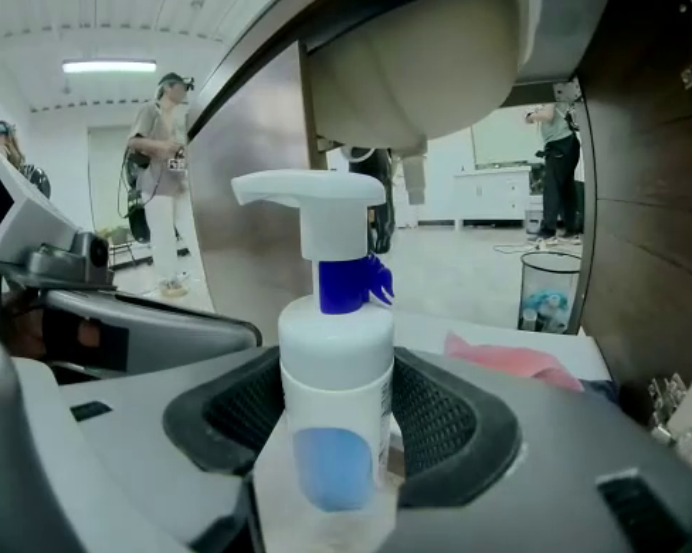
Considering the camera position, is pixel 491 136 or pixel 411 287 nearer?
pixel 411 287

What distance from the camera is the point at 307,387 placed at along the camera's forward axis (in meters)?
0.072

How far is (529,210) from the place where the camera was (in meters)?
2.112

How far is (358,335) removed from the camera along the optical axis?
6.9cm

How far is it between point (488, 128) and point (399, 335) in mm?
3750

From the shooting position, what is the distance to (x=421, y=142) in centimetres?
31.6

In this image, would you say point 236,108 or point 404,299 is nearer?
point 236,108

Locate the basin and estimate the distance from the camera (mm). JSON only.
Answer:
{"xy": [428, 60], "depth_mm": 171}

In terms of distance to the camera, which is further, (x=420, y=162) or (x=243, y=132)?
(x=420, y=162)

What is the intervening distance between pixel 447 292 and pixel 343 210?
1140 mm

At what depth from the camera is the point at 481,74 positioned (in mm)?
185

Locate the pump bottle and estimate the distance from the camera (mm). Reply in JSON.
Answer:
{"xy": [336, 380], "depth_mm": 68}

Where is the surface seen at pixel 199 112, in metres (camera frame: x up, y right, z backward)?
(0.292, -0.272, -0.271)

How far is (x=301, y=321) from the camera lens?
2.93 inches

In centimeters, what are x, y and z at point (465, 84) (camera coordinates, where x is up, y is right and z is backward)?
(26.2, 17.4, -20.5)

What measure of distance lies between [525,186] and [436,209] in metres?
1.491

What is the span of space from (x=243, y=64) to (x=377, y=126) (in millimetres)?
215

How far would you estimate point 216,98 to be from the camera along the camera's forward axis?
0.768ft

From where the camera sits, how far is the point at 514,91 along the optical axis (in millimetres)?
296
